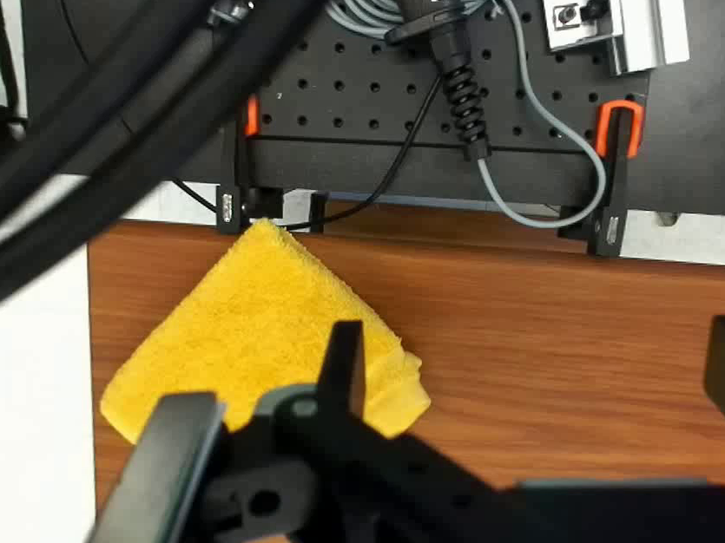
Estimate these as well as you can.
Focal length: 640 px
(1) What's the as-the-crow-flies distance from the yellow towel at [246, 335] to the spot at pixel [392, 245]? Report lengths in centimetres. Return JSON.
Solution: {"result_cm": 11.3}
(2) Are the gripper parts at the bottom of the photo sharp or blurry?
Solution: Somewhat blurry
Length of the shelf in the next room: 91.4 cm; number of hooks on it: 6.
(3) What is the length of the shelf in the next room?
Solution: 91.4 cm
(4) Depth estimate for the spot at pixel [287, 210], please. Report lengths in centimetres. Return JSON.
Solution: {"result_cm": 49.5}
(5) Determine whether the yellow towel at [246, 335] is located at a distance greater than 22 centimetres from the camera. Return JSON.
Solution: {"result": true}
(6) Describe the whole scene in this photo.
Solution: A fluffy yellow cloth lies on a brown wood-grain surface, with dark gripper parts in front of it. Behind it is a black perforated board with orange-and-black clamps and a coiled grey cable. Thick black cables cross the upper left.
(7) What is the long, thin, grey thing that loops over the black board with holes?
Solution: It is a grey cable.
